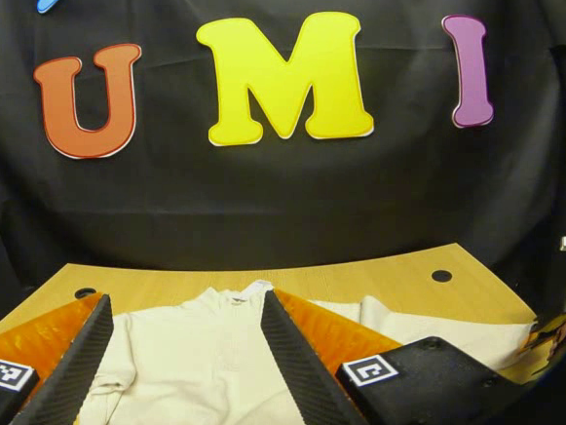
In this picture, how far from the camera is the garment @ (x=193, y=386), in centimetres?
38.6 centimetres
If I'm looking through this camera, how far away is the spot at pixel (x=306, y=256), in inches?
29.0 inches
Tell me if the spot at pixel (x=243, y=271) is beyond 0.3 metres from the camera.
yes
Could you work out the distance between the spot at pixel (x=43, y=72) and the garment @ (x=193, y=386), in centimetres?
84.5 centimetres
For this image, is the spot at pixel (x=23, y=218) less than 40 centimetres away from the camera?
no
